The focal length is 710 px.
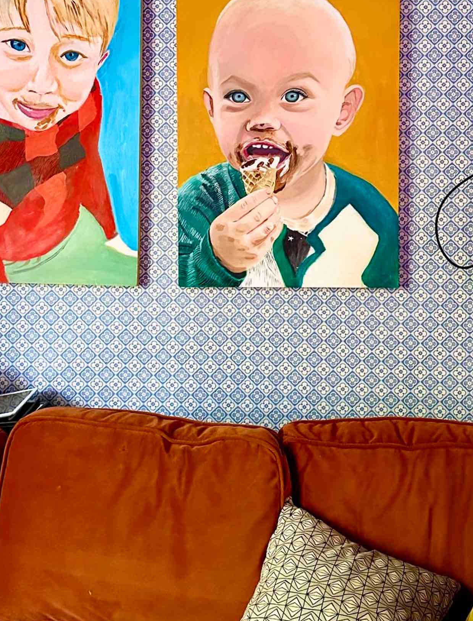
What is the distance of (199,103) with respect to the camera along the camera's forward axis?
77.7 inches

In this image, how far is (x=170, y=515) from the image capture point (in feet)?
5.39

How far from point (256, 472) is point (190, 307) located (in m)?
0.59

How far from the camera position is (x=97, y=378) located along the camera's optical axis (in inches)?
82.6

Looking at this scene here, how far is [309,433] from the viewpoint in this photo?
1705 millimetres

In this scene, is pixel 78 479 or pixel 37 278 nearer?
pixel 78 479

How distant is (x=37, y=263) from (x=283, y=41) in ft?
3.11

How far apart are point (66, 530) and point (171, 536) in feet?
0.80

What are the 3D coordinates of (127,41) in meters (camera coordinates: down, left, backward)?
(-0.77, 0.31, -1.96)

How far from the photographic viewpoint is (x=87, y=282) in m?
2.04

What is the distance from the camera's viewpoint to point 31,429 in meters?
1.71

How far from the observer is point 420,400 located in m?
2.06

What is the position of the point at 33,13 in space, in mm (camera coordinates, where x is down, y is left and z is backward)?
(-849, 582, -1954)

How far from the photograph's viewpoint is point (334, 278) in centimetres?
201

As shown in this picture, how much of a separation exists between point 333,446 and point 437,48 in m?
1.14

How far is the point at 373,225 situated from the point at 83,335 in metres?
0.90

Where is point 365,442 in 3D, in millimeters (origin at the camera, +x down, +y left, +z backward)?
(305, -299, -1677)

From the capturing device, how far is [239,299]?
2053 mm

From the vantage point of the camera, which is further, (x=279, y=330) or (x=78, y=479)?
(x=279, y=330)

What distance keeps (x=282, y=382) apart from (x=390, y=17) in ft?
3.53

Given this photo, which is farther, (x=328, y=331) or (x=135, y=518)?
(x=328, y=331)
